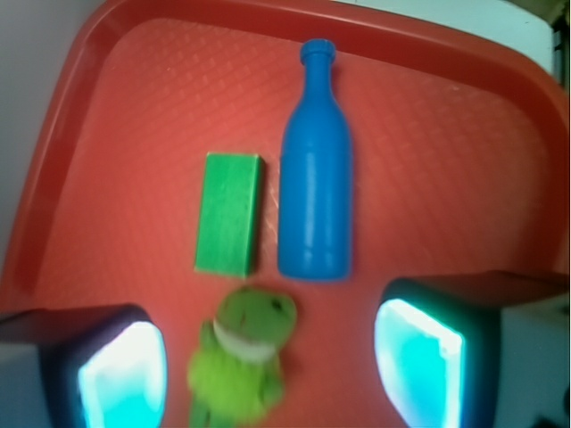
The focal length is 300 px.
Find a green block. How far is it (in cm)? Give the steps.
Position in the image: (229, 213)
Opposite edges: (222, 275), (236, 154)
Apparent size = √((236 - 222)² + (275 - 154)²) = 122 px
Actual size ≈ 5.7 cm
Distance from the camera = focal length · actual size / apparent size = 300 · 5.7 / 122 = 14.0 cm
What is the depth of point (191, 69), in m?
0.160
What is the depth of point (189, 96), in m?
0.159
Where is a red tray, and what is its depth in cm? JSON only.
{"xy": [464, 178], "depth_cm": 13.2}
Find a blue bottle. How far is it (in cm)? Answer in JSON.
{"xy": [314, 178], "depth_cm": 12.3}
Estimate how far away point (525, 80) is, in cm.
12.2
